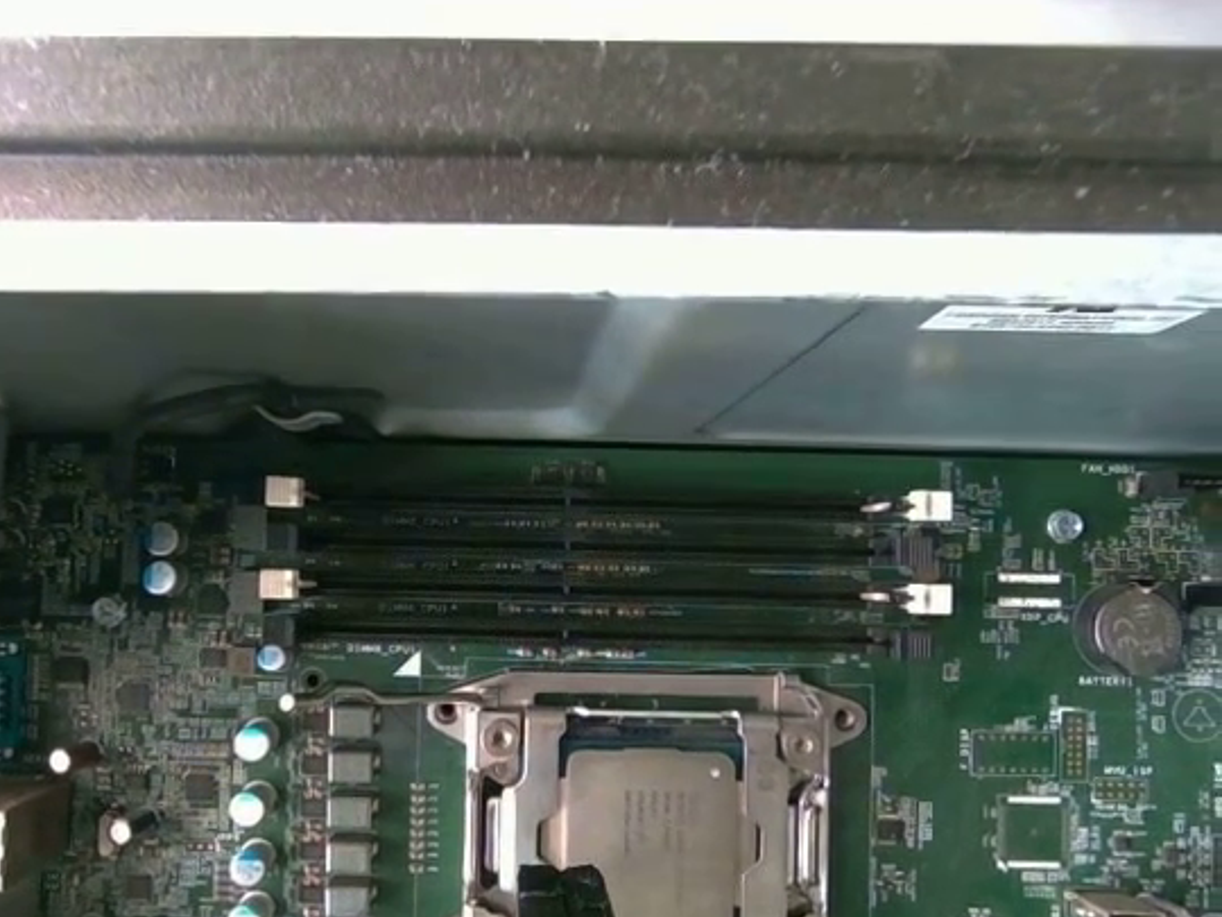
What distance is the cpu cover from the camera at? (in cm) 20.4
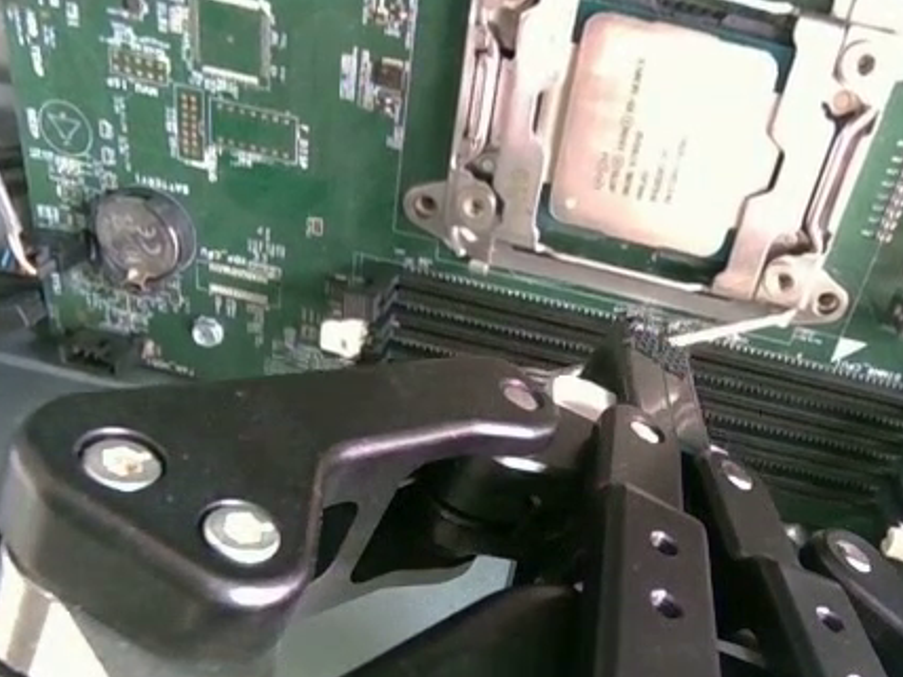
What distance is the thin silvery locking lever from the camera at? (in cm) 19.4
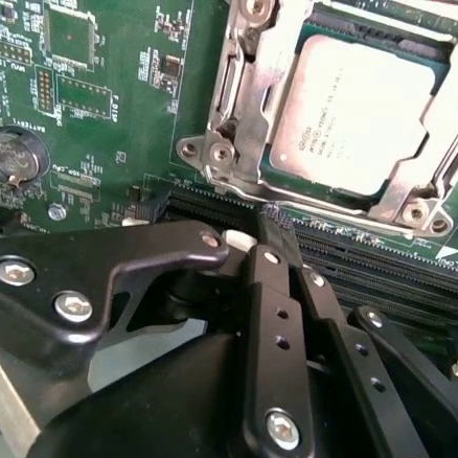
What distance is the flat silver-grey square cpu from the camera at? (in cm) 12.4
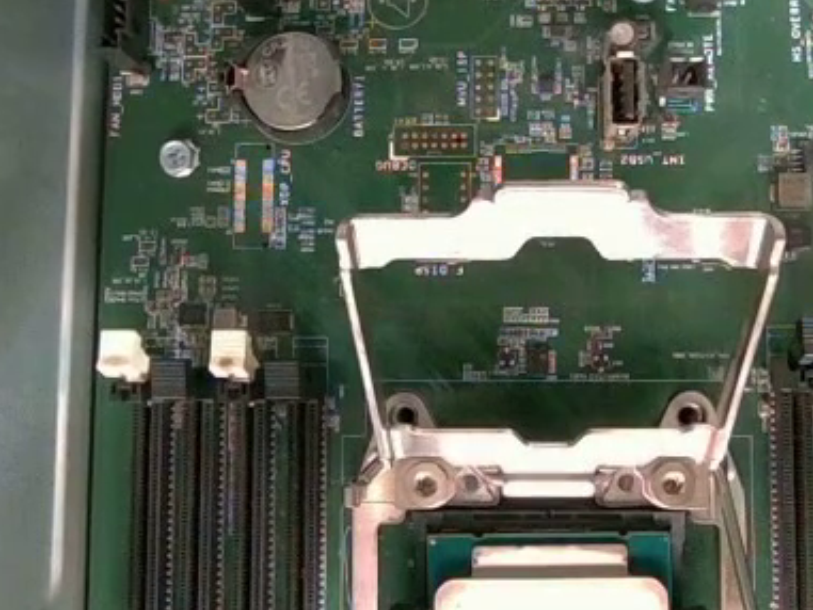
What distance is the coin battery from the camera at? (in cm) 16.7
